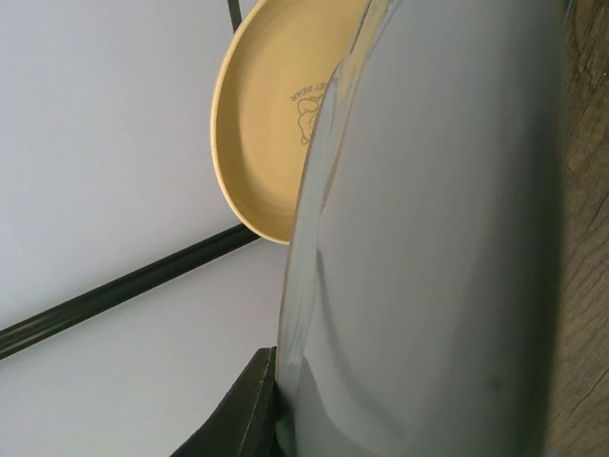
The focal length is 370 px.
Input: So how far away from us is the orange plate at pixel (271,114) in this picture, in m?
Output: roughly 0.255 meters
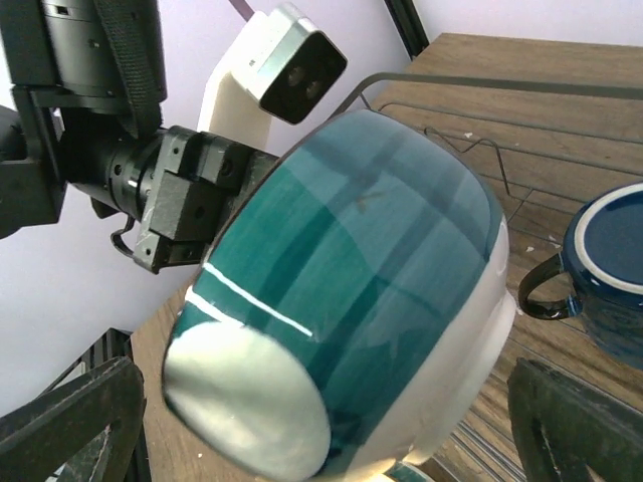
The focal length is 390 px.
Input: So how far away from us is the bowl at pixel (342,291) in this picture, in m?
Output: roughly 0.076 meters
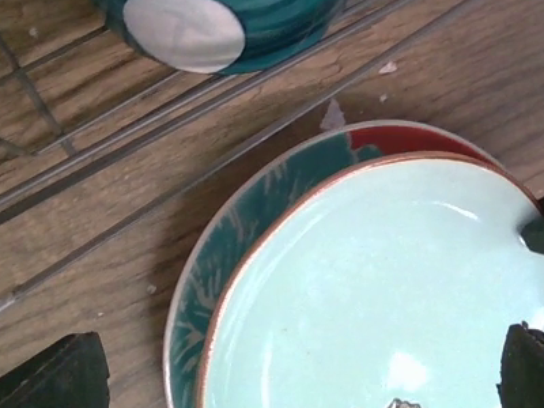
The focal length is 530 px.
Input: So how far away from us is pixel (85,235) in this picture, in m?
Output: roughly 0.245 meters
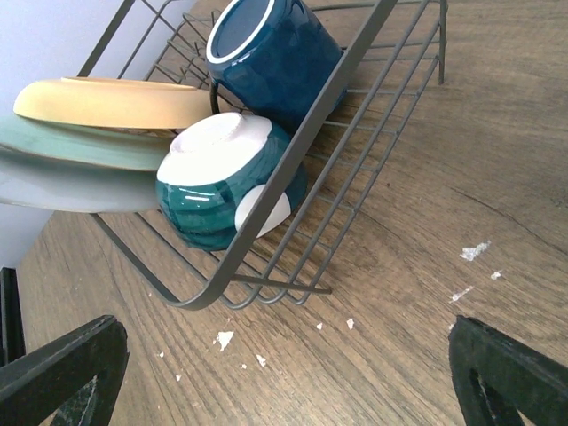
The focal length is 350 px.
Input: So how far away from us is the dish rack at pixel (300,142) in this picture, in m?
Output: roughly 0.152 meters
